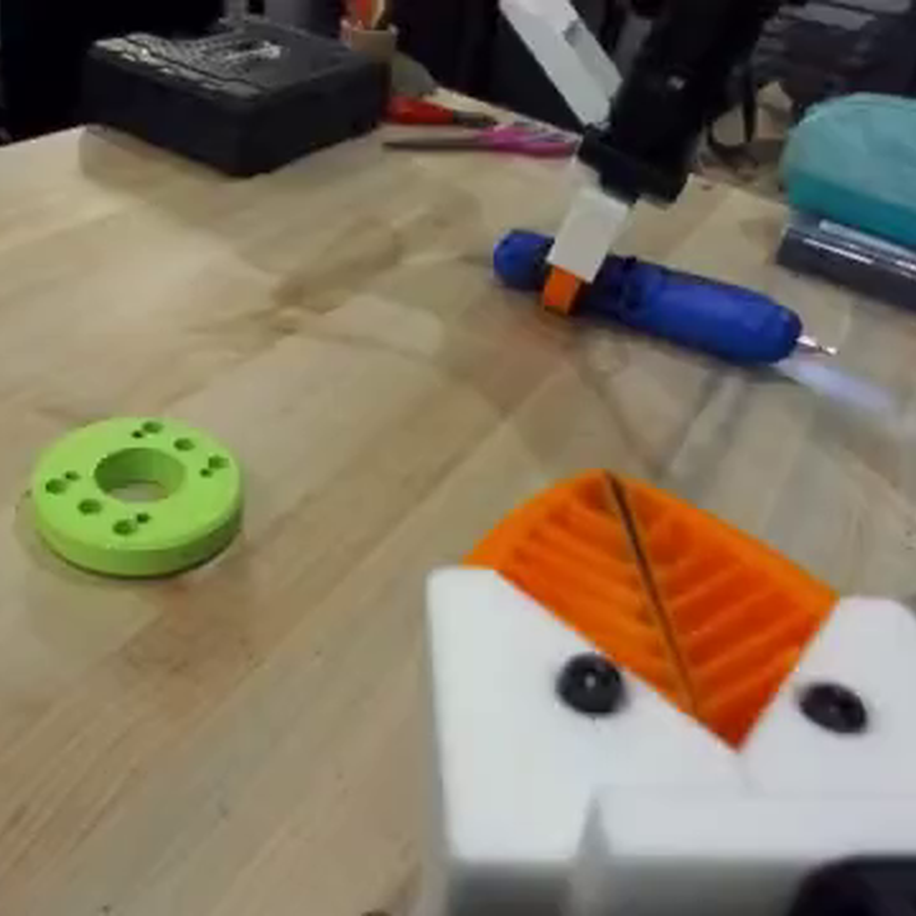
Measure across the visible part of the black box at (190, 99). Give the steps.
True size: about 26.5 cm
Edges: (82, 99), (385, 99)
Apparent size = 385 - 82 = 303 px
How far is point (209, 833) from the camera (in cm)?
29.7
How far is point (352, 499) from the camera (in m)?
0.440
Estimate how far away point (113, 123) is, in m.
0.756
